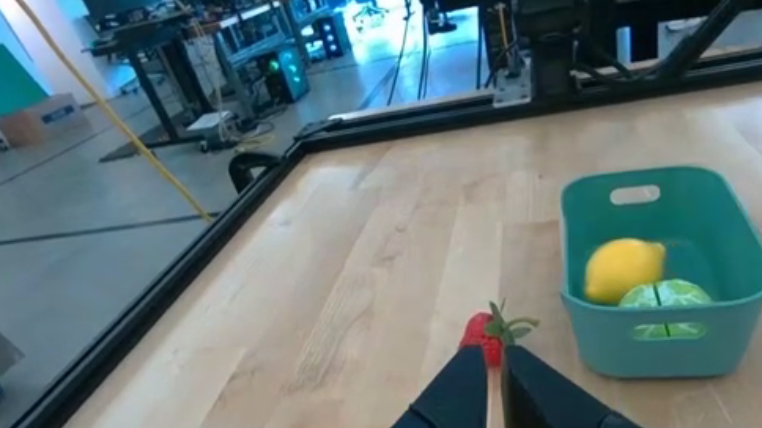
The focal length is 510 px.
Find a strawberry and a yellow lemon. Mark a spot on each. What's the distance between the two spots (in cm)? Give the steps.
Strawberry: at (488, 334), depth ≈ 29.7 cm
Yellow lemon: at (625, 261), depth ≈ 29.5 cm
Difference in the image plane ≈ 9.0 cm
Depth difference = 29.7 − 29.5 = 0.2 cm
Distance = √(difference in the image plane² + depth difference²) = √(9.0² + 0.2²) = 9.0 cm
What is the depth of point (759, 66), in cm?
59.8
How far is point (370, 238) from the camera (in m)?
0.477
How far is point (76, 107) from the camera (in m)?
5.119
